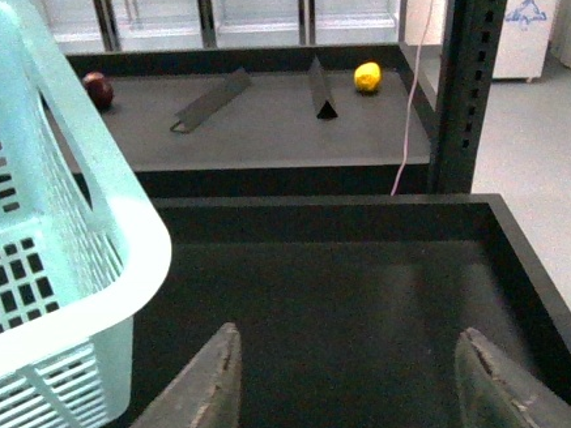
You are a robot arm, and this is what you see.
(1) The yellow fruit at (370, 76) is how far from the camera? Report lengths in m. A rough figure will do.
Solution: The z-distance from the camera to the yellow fruit at (370, 76) is 1.27 metres.
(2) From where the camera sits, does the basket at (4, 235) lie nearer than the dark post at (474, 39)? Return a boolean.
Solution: True
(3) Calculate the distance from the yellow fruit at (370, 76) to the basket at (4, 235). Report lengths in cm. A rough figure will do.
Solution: Straight-line distance, the yellow fruit at (370, 76) to the basket at (4, 235): 101 centimetres.
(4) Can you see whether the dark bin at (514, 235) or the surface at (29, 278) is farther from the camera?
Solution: Out of the dark bin at (514, 235) and the surface at (29, 278), the one further from the camera is the dark bin at (514, 235).
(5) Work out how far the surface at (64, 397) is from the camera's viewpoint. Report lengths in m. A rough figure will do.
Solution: The surface at (64, 397) lies at roughly 0.26 metres from the camera.
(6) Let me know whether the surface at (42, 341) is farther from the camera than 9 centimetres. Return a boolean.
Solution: True
